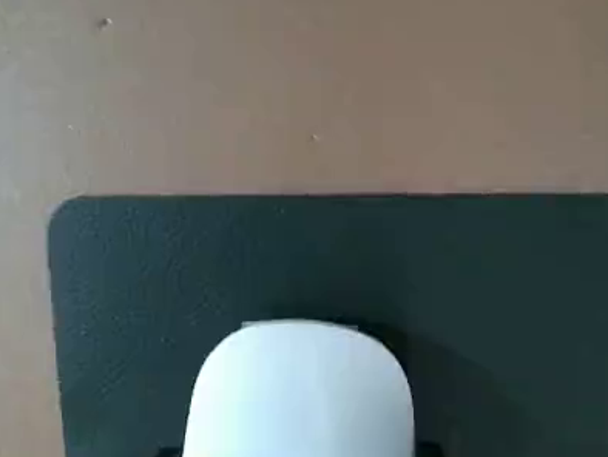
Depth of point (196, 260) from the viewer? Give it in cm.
16.1 centimetres

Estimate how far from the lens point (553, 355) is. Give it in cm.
15.7 centimetres

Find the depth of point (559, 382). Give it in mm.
157 millimetres

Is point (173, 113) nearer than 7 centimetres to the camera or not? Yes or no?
No

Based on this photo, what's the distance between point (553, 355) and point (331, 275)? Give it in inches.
2.5 inches

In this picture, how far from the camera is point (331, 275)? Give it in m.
0.159 metres

